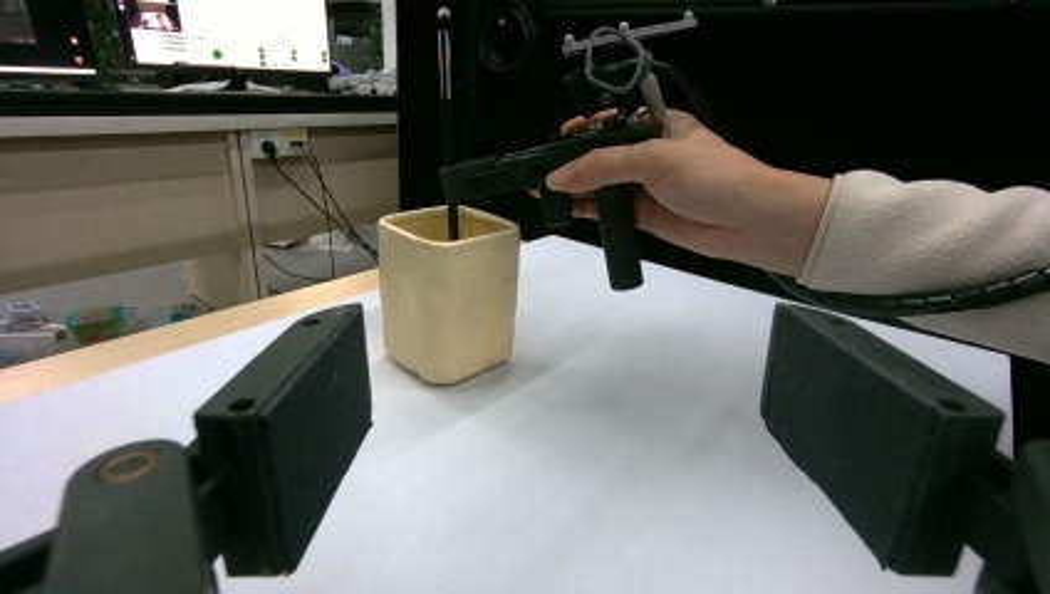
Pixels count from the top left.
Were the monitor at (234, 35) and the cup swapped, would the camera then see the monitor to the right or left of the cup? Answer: right
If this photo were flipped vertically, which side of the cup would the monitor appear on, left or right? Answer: left
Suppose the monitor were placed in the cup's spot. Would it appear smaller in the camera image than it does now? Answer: no
